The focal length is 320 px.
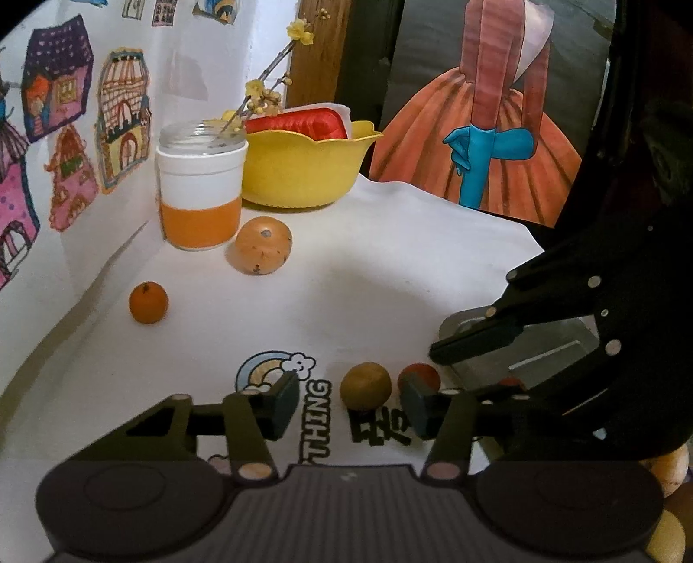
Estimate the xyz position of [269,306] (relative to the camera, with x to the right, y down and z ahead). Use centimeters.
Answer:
(-5.8, 0.4, 22.7)

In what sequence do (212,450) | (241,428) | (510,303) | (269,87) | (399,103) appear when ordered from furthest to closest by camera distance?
(399,103) → (269,87) → (510,303) → (212,450) → (241,428)

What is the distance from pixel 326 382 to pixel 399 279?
133 millimetres

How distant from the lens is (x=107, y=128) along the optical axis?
14.1 centimetres

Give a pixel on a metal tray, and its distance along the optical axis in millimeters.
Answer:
[532, 346], 230 millimeters

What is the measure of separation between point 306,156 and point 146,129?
0.502 ft

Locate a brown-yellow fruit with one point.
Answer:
(366, 385)

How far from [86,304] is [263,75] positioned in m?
0.248

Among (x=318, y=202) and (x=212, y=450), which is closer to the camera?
(x=212, y=450)

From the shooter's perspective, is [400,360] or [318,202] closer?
[400,360]

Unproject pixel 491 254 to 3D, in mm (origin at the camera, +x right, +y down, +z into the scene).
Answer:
(174, -56, 364)

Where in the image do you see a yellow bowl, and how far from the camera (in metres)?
(302, 173), 0.303 metres

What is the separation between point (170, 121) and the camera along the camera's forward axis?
0.754 ft

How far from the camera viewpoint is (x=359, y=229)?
13.72 inches

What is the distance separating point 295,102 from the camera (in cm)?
42.3

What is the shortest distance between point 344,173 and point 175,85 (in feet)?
0.678

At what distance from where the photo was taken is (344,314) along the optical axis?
23.5 centimetres

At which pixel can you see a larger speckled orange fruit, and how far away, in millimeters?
(264,244), 235 millimeters

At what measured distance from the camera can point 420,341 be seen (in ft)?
0.736

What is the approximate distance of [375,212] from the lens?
1.298ft

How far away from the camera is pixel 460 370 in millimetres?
197
